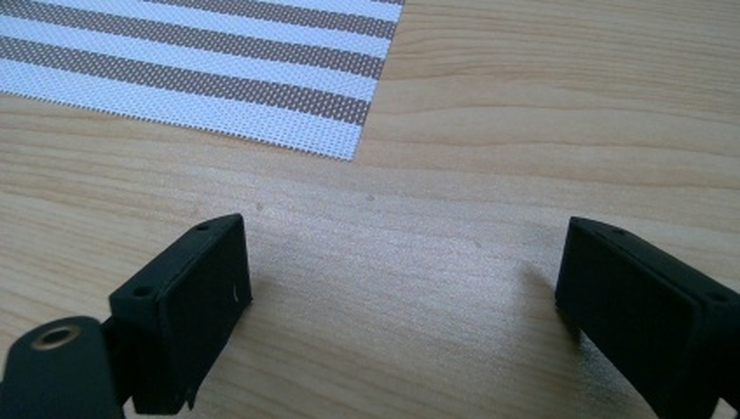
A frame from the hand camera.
Query: Is the wooden table seen at [489, 175] more than 20 centimetres from where the picture was taken?
Result: No
Query: Does the camera see pixel [692, 74] from a shorter distance than pixel [143, 393]?
Result: No
Query: Find the distance between the striped placemat seen at [217, 60] and the camera. Round it.
Result: 14 centimetres
Query: Measure the wooden table seen at [489, 175] to the striped placemat seen at [217, 60], straight line. Round it.
Result: 11 centimetres
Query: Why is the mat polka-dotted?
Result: The mat isn't polka-dotted; it has stripes.
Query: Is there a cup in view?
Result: No, there is no cup in view.
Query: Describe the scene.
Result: Two black gripper fingers reach in from the left and right over a light wood-grain surface. A mat with white and grey-brown stripes lies at the upper left. The space between the fingers is empty.
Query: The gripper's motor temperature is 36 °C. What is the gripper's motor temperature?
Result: The gripper's motor temperature is 36 °C.
